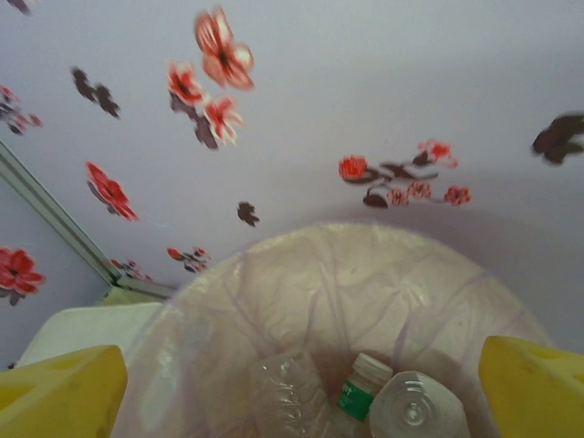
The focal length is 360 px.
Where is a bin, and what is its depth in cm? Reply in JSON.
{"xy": [338, 291], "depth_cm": 33.1}
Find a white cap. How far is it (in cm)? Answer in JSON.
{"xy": [366, 365], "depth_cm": 37.3}
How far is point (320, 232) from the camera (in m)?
0.290
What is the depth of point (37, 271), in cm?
68.8
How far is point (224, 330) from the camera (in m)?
0.301
